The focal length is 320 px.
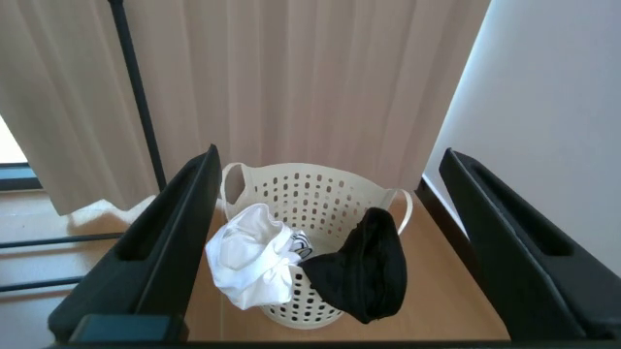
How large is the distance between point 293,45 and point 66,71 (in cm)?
59.7

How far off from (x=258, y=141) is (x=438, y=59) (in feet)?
2.13

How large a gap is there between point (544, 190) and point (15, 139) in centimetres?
143.8

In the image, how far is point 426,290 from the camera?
3.339ft

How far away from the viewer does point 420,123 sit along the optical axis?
3.800 feet

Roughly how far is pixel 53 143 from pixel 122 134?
0.19 meters

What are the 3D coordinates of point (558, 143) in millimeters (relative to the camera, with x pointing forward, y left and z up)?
(763, -607, 75)

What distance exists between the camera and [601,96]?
2.190ft

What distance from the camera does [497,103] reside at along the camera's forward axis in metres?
0.94

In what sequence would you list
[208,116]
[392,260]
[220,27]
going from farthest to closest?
[208,116]
[220,27]
[392,260]

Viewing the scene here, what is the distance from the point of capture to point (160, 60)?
85.7cm

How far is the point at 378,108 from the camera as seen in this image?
1085 mm

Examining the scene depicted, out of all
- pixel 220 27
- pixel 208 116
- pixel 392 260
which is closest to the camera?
pixel 392 260

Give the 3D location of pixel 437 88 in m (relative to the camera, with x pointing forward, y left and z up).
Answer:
(1.071, -0.435, 0.293)

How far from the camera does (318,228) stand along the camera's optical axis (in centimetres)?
106.7

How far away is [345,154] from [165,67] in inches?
26.07

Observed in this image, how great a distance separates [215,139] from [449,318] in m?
0.93

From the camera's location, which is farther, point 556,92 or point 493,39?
point 493,39

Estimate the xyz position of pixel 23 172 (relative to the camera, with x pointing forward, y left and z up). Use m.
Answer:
(1.186, 1.092, 0.011)

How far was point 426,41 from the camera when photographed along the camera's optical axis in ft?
3.17

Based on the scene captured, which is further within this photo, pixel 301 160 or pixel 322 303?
pixel 301 160

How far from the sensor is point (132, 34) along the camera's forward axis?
795 mm

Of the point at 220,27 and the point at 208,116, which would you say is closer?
the point at 220,27
